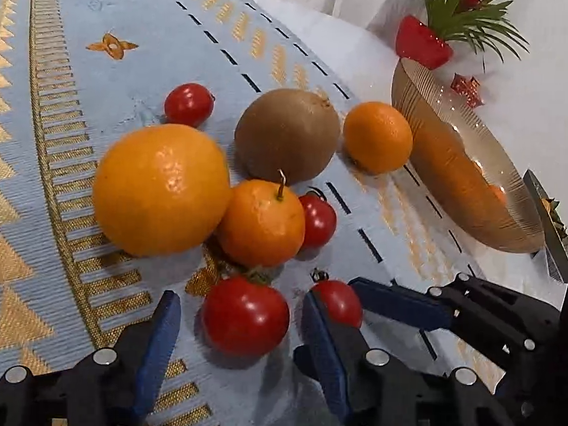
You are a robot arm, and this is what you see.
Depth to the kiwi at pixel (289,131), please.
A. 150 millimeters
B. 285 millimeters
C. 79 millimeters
A. 150 millimeters
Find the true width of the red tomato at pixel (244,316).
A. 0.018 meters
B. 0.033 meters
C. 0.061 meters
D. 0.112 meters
B. 0.033 meters
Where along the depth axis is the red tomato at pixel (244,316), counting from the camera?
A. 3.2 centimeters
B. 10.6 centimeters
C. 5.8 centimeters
B. 10.6 centimeters
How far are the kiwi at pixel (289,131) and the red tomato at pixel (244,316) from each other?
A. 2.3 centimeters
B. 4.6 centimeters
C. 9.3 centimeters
C. 9.3 centimeters
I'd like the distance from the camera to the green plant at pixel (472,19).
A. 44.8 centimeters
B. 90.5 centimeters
A. 44.8 centimeters
